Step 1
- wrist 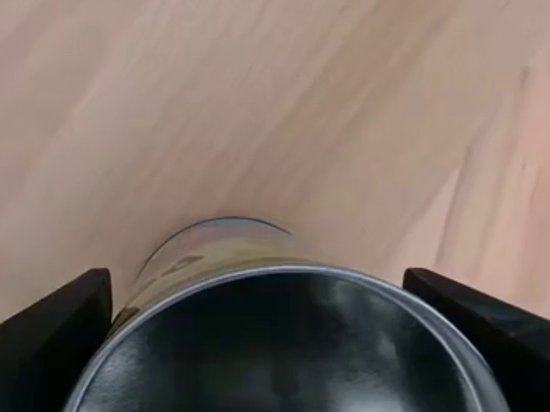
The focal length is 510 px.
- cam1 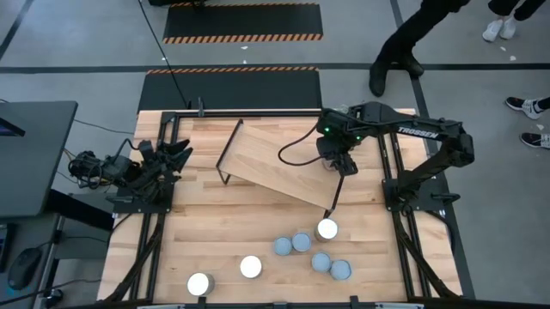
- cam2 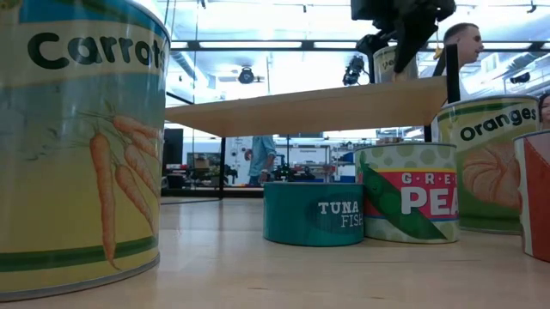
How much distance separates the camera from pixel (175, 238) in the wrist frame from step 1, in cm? 16.4
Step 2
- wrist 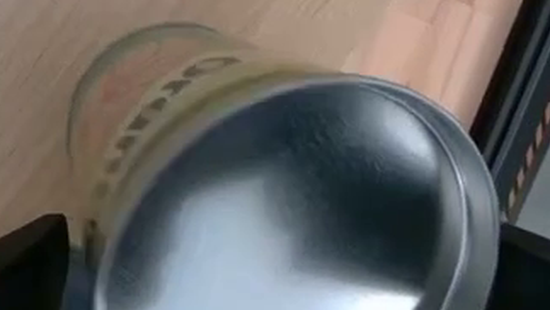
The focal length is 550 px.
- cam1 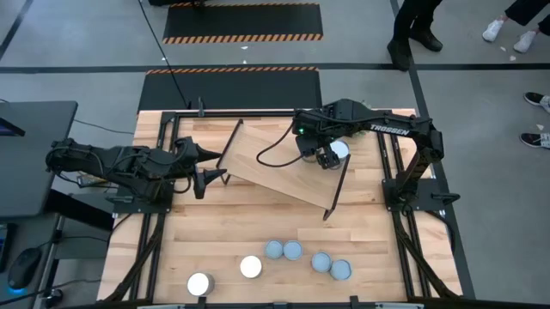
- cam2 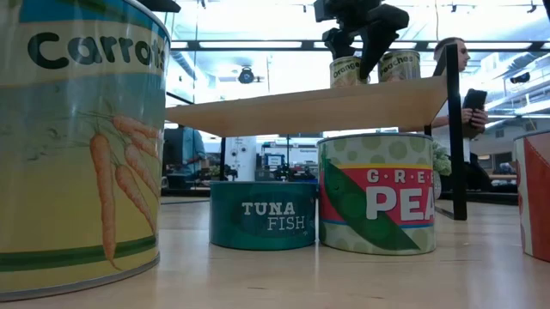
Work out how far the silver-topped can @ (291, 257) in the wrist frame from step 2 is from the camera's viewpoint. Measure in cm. 9.7
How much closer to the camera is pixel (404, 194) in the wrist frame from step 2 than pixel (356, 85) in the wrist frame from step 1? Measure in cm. 7.8
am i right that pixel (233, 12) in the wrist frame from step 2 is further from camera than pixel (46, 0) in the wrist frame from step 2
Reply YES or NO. YES.
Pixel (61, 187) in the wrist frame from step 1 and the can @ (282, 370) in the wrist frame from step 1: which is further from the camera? pixel (61, 187) in the wrist frame from step 1
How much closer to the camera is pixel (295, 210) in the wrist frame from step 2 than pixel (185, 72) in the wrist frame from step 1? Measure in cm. 6.8
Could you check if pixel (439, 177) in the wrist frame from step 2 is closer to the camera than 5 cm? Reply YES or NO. NO.
